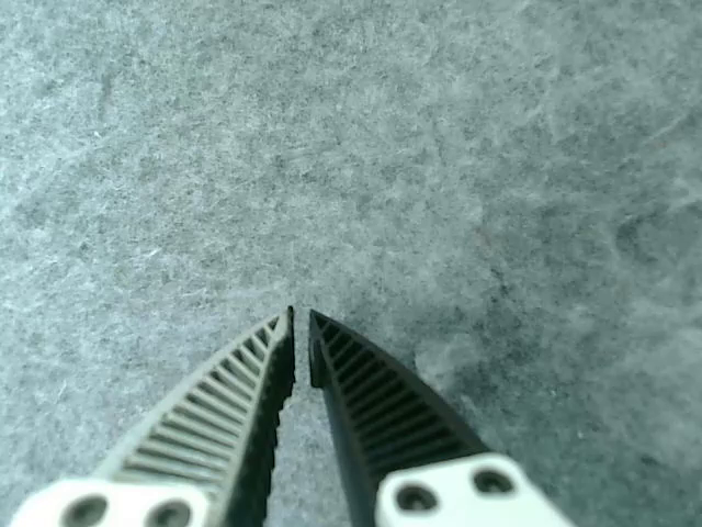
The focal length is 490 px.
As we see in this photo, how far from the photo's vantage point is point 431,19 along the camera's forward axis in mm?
155

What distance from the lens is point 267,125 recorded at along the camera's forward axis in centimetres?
15.3

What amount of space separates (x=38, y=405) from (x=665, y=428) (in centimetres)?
17.4

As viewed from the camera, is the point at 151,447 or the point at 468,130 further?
the point at 468,130

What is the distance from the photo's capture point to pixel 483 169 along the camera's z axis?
5.75 inches

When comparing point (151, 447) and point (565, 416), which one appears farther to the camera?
point (565, 416)

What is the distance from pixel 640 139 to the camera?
0.145 m

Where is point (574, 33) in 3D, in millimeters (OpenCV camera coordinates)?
(68, -72, 151)

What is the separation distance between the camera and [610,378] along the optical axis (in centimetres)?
13.5

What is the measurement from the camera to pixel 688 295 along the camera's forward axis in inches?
5.38

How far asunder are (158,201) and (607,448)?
14.5cm

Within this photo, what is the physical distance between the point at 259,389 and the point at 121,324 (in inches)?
2.58

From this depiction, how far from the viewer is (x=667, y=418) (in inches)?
5.20

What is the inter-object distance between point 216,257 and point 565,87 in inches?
4.56

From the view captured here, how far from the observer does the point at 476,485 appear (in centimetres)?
7.5

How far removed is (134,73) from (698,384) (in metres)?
0.189

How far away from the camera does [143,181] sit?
0.500 ft

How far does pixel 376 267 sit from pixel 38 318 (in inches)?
3.99

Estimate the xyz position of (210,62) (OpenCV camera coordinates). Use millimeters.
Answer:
(-44, -65, 157)

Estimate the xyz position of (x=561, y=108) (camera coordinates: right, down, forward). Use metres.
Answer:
(0.063, -0.048, 0.148)
